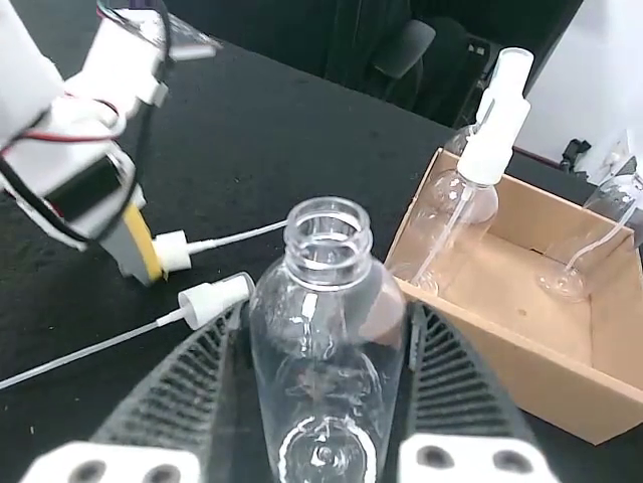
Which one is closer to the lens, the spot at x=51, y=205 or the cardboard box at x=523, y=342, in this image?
Should be the spot at x=51, y=205.
